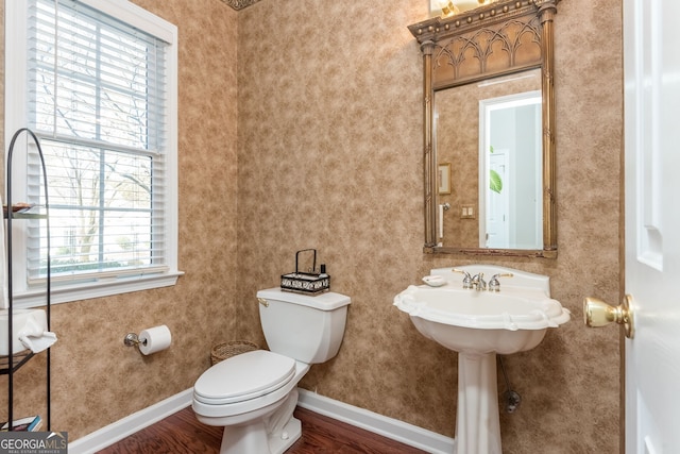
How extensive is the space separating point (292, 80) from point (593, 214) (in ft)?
5.89

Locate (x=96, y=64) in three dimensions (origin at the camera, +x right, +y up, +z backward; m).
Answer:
(-1.24, 0.83, -1.80)

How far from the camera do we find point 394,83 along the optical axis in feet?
6.18

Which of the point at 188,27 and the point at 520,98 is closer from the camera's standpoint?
the point at 520,98

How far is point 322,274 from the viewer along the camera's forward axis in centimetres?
208

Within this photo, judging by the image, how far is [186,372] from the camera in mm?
2215

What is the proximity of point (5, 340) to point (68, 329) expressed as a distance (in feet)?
1.54

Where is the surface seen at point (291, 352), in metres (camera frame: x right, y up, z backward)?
(-0.27, -0.70, -1.98)

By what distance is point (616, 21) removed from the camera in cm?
138

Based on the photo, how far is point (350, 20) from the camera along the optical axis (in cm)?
202

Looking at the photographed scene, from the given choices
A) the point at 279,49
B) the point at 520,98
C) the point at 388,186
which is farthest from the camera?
the point at 279,49

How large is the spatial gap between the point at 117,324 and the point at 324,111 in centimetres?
166

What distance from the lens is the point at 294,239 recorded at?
2.25 meters

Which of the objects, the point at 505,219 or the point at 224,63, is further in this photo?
the point at 224,63

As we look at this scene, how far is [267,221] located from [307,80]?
3.08 feet

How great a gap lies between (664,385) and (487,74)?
1.55 metres

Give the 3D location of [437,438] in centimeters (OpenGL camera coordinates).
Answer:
(49, -106, -176)

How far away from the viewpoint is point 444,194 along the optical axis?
5.72 feet

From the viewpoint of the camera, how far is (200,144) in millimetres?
2293

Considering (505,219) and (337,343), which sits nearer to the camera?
(505,219)

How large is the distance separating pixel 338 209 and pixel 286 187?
1.40ft

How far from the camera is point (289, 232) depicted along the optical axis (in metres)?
2.27

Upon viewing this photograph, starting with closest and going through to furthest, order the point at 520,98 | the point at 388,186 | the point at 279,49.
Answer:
the point at 520,98 → the point at 388,186 → the point at 279,49
